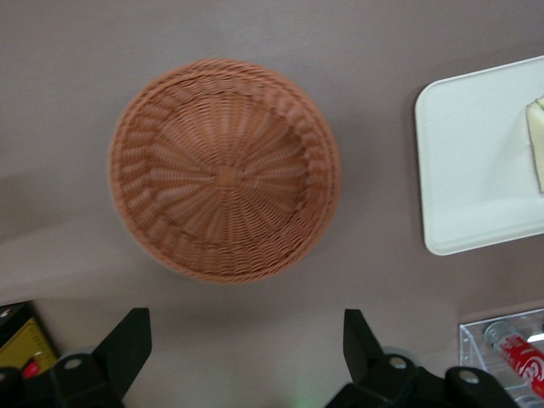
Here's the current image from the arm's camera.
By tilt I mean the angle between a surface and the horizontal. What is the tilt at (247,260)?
57 degrees
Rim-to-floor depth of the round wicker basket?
4.8 cm
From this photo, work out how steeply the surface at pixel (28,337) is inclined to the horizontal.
87 degrees
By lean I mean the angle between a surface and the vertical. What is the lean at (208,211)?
88 degrees
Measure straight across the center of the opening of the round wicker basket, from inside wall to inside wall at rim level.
27.4 cm
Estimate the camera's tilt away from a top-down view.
19 degrees
